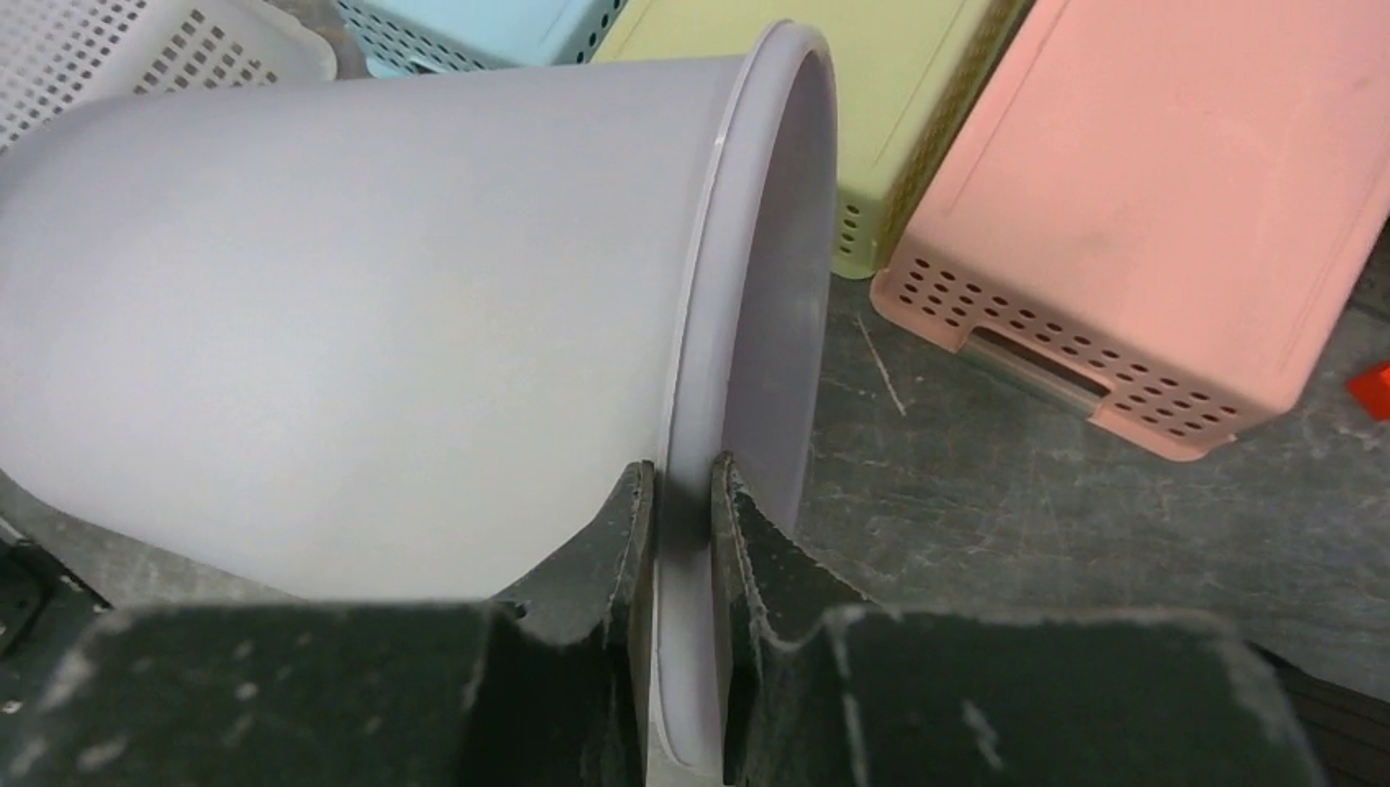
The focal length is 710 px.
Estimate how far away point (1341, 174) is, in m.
0.33
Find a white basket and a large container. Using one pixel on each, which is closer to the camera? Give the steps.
White basket: pixel (89, 50), depth ~ 44.5 cm
Large container: pixel (1156, 205), depth ~ 34.3 cm
Compare the depths: 34.3 < 44.5
Answer: large container
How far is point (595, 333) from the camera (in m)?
0.15
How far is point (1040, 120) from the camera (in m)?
0.36
